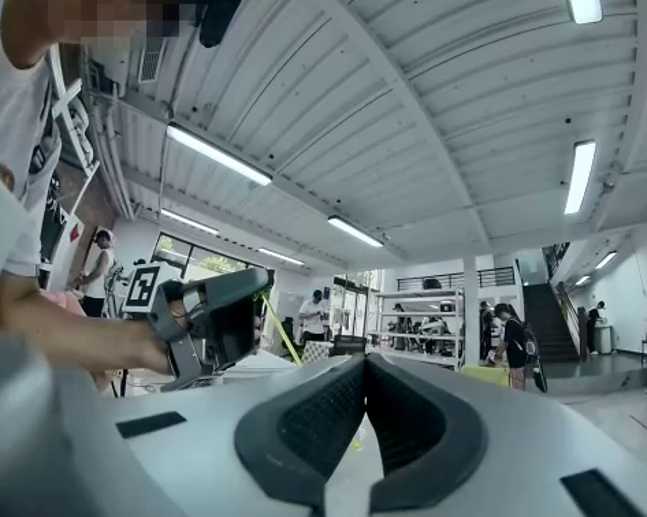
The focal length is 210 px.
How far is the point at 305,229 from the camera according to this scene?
13.690 feet

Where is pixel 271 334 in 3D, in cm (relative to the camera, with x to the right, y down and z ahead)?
(-143.3, 202.7, 546.6)

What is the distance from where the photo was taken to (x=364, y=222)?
3533 mm

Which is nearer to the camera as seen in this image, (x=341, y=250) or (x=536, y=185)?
(x=536, y=185)

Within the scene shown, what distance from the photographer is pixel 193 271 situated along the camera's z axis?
17.789ft

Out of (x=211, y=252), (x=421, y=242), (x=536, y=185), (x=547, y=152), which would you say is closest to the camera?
(x=547, y=152)

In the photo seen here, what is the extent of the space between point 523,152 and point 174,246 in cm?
717.6

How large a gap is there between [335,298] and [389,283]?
170.8cm

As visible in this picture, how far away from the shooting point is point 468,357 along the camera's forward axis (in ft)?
9.633

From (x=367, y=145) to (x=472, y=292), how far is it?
3.232 metres

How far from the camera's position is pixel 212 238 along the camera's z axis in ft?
18.164

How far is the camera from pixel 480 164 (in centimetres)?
173.9

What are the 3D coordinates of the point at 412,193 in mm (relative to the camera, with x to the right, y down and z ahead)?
(1181, -888, 2532)

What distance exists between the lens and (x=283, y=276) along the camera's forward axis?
605.1 centimetres

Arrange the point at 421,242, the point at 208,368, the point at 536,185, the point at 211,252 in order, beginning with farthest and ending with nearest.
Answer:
the point at 211,252
the point at 421,242
the point at 536,185
the point at 208,368

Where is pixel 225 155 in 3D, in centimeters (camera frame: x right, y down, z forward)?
(-107.2, -106.6, 201.4)

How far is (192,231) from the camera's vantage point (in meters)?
5.276

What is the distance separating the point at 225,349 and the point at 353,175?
100.19 inches

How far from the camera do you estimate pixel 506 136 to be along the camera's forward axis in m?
1.299

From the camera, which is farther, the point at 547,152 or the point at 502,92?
the point at 547,152

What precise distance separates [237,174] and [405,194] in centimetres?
240.0

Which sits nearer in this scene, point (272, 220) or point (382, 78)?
point (382, 78)

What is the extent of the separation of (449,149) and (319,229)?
9.032 feet
